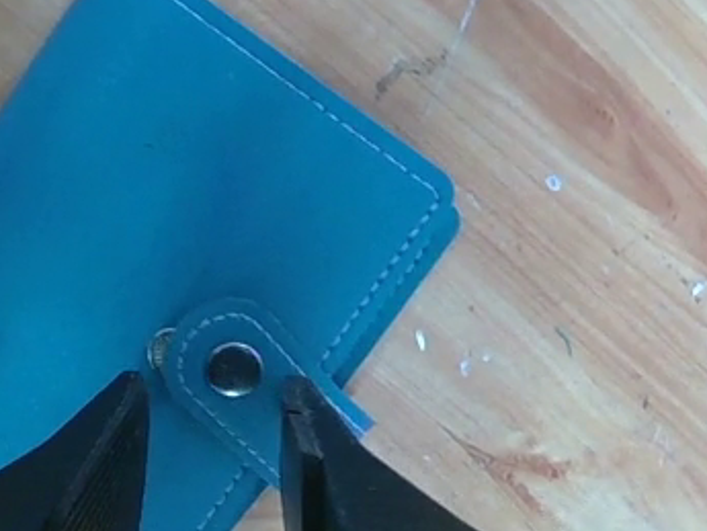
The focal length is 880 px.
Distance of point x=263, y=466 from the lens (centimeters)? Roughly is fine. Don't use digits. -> Sixteen centimetres.
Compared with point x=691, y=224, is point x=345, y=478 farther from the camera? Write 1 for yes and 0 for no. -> 0
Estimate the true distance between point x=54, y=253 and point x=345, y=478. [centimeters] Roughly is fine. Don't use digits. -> Seven centimetres.
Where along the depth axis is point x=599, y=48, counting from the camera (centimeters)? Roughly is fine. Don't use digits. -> Eighteen centimetres.
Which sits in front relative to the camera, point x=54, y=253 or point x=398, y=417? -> Point x=54, y=253.
